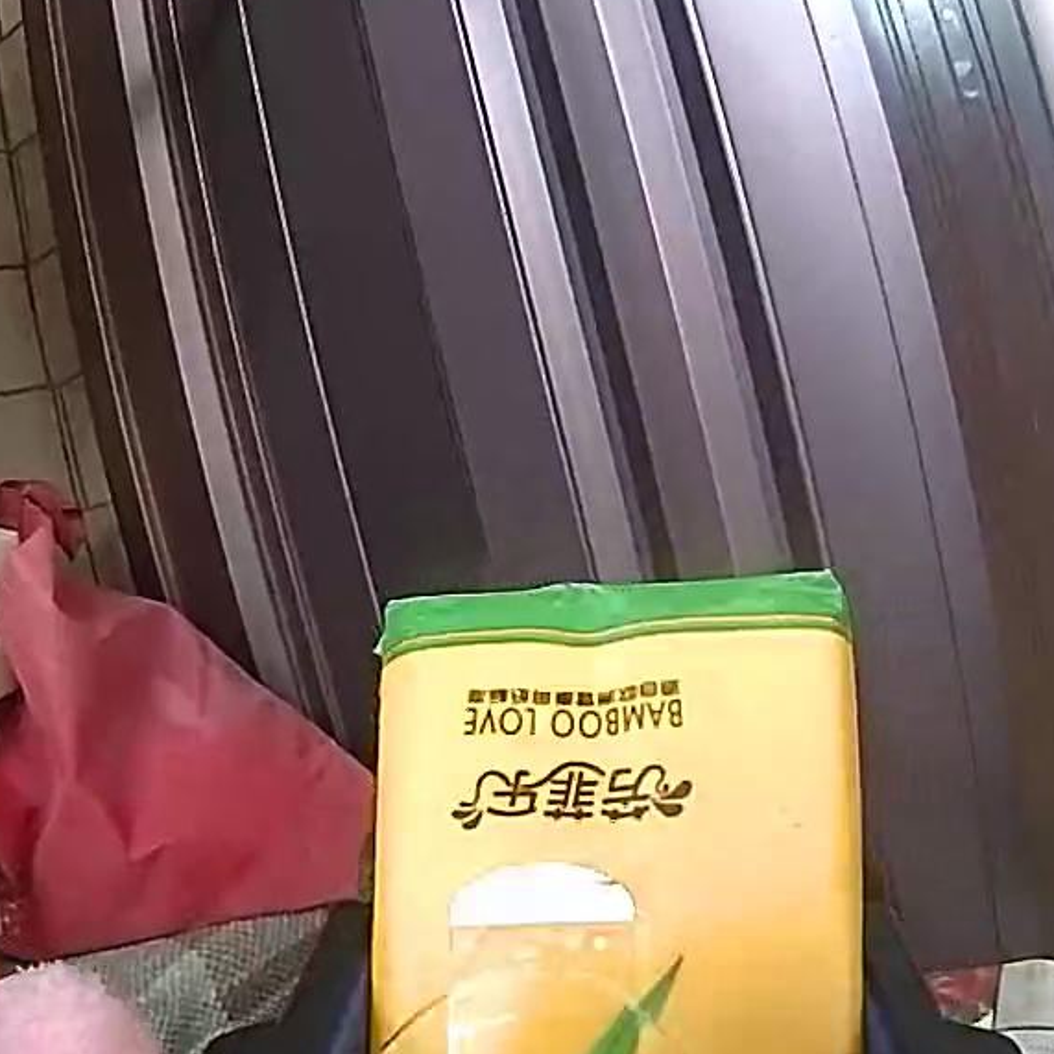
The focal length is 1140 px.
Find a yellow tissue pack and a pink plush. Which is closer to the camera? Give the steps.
Yellow tissue pack: at (619, 781), depth ≈ 10.5 cm
Pink plush: at (45, 1047), depth ≈ 21.8 cm
Depths: 10.5 < 21.8
Closer to the camera: yellow tissue pack
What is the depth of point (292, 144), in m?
0.923
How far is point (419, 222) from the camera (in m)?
1.053
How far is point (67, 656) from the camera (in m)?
0.709
